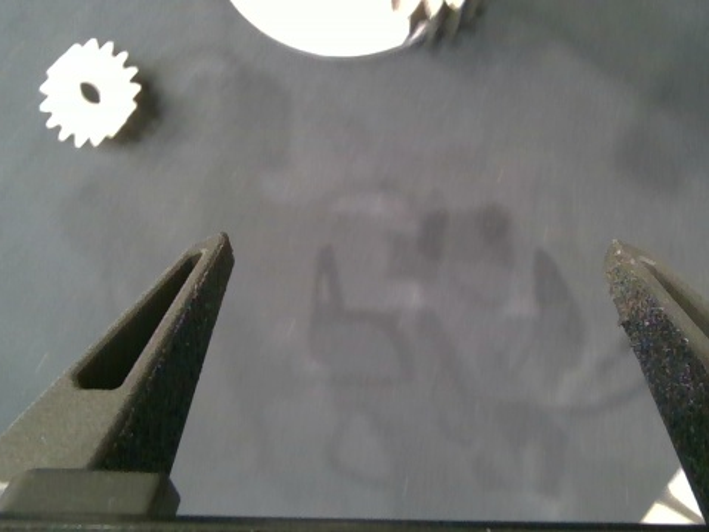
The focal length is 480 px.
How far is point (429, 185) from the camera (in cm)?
23.2
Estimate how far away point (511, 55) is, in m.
0.23
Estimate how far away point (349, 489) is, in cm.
24.7
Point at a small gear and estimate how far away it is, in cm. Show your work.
Location: (90, 89)
Edge pixels: (59, 124), (127, 57)
Apparent span = √((127 − 59)² + (124 − 57)²) = 95 px
True span ≈ 4.6 cm
Distance from the camera = focal length × true span ÷ apparent span = 480 × 4.6 ÷ 95 = 23.2 cm
